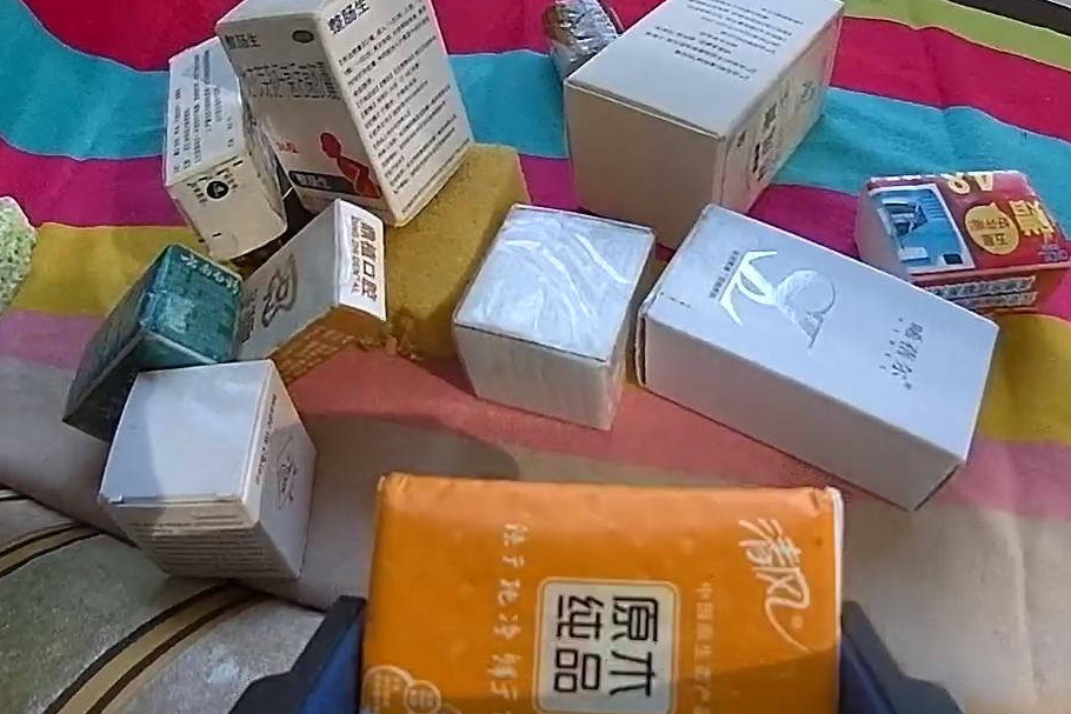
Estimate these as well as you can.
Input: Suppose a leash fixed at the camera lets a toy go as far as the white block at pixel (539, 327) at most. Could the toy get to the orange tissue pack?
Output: Yes.
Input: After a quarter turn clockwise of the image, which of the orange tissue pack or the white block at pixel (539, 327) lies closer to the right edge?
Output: The white block.
